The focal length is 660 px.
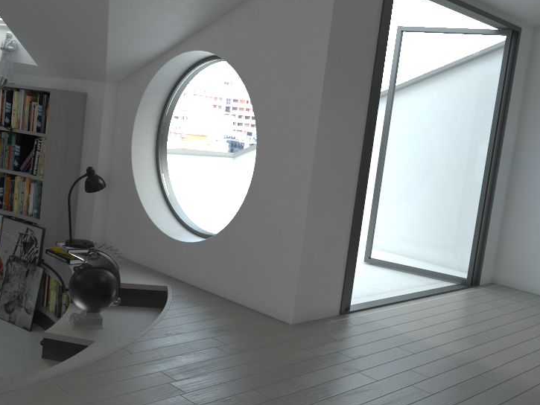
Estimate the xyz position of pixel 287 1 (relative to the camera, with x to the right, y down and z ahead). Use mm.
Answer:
(117, -1325, 4356)

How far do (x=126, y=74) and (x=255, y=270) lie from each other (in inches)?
83.6

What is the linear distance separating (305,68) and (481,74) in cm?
2441

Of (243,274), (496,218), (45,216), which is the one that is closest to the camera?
(243,274)

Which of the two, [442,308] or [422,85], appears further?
[422,85]

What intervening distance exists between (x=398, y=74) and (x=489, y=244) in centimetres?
3355

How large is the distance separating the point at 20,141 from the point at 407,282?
3.73 m

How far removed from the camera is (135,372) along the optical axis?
127 inches

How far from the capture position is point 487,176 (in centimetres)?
613

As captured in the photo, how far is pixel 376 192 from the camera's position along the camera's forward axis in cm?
663

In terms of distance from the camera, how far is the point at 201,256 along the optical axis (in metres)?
4.95

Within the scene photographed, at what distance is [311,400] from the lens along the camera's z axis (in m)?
3.19

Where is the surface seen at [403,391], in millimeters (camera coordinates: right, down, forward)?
(689, 981, 3458)

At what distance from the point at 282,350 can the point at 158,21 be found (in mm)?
2458

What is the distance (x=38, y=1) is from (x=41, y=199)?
1715 mm

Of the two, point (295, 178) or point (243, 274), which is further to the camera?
point (243, 274)

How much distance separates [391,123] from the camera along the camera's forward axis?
27710mm

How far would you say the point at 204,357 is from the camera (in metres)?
3.56

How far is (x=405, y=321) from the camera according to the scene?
15.7 feet

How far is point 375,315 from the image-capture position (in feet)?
15.9

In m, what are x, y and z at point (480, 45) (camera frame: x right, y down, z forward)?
(11.89, -8.89, 37.92)

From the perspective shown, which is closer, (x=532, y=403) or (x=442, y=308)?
(x=532, y=403)

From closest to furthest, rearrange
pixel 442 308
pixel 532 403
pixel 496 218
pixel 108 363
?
1. pixel 108 363
2. pixel 532 403
3. pixel 442 308
4. pixel 496 218
